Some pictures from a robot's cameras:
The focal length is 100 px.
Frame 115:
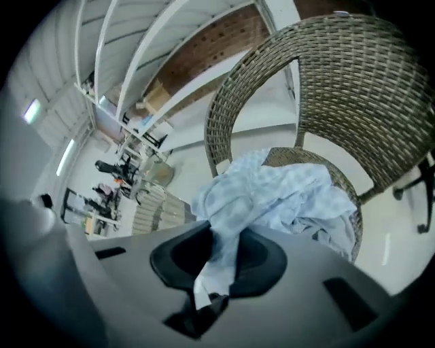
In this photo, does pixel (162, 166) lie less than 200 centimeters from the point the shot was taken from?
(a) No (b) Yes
b
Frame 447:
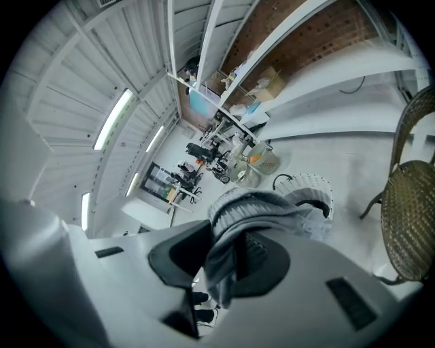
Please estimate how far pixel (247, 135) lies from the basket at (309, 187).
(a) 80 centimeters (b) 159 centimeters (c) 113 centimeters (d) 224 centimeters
d
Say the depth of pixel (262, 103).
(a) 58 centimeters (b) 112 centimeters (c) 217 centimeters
b
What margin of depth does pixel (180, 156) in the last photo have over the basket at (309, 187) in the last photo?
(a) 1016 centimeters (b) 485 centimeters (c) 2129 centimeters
b
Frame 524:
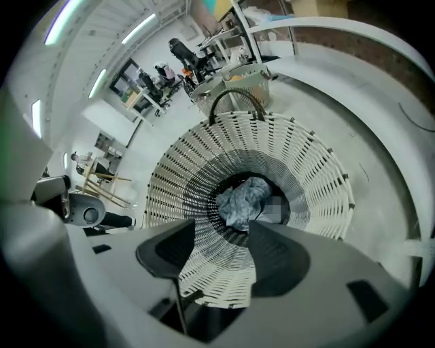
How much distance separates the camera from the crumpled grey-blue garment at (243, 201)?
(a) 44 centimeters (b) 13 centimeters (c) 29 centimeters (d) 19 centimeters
a
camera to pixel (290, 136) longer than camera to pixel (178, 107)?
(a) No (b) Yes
a
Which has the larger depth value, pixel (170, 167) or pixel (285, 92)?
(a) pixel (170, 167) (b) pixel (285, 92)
b
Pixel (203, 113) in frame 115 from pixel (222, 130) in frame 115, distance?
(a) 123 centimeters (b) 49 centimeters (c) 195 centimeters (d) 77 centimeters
a
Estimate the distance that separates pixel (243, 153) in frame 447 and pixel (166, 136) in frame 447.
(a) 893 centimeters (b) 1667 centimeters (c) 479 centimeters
c
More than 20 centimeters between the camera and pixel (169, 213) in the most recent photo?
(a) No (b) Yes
b
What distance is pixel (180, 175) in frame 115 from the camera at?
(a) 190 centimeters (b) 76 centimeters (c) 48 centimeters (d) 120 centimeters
d
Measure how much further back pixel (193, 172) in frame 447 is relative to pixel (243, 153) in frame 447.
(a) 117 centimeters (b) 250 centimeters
b
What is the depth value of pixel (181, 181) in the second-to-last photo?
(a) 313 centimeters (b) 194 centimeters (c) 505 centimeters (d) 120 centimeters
a
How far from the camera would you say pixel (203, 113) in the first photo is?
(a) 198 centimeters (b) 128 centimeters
b
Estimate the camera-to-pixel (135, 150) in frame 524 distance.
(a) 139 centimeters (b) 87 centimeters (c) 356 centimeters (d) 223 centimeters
d
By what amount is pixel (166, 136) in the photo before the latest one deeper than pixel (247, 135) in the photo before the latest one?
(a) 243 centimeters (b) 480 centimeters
a
